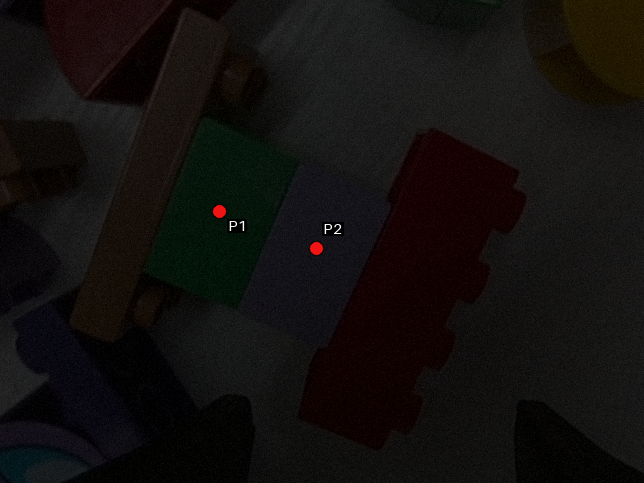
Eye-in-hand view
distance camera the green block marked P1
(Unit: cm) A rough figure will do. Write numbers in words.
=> Thirteen centimetres.
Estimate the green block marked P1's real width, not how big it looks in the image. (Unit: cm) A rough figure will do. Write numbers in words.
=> Two centimetres.
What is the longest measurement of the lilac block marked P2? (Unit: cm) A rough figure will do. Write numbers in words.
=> Three centimetres.
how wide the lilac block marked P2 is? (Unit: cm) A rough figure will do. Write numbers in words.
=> Two centimetres.
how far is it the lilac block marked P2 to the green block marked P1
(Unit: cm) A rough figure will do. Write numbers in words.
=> Two centimetres.
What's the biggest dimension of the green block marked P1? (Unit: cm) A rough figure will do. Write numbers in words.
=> Three centimetres.
